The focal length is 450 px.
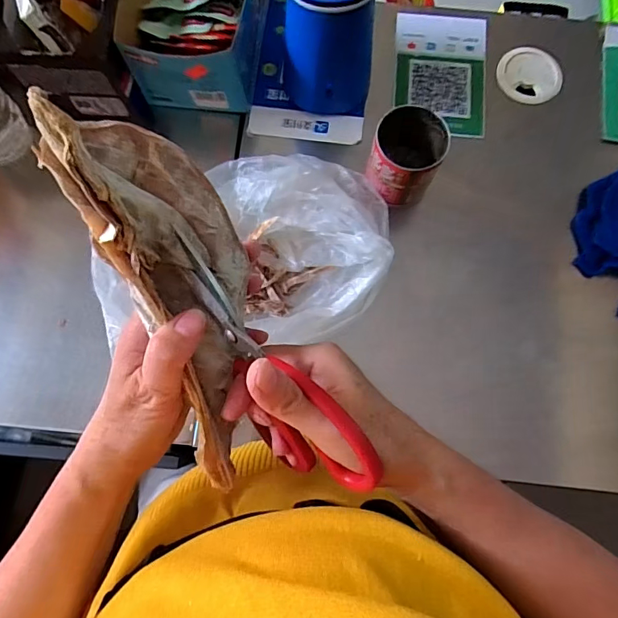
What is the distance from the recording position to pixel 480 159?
0.472m

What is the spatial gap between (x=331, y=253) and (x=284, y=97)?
0.192 m

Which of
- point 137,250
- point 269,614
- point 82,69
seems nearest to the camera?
point 269,614

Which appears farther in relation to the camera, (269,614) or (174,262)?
(174,262)

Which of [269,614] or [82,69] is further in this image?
[82,69]

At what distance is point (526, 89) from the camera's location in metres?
0.486

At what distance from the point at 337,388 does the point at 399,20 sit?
455mm

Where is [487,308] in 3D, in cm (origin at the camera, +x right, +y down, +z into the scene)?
(17.1, 0.0, 43.0)

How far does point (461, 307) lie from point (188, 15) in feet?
1.286

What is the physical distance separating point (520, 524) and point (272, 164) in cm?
32.9

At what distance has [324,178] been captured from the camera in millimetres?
412

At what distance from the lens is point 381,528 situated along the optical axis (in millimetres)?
246

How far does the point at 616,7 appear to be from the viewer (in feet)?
4.545

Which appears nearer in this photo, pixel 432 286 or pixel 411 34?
pixel 432 286

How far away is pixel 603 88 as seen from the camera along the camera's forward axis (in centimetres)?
49.0

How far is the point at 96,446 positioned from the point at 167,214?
13.3 cm

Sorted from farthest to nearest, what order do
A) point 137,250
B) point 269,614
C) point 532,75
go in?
point 532,75
point 137,250
point 269,614

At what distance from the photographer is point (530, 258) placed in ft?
1.448

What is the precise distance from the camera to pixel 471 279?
0.438 meters

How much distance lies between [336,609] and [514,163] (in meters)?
0.450

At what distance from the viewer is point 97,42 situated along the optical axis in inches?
15.41

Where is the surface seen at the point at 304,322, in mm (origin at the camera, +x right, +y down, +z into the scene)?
(-4, 12, 397)

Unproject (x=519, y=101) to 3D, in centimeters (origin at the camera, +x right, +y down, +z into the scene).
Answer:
(22.7, -22.4, 48.4)
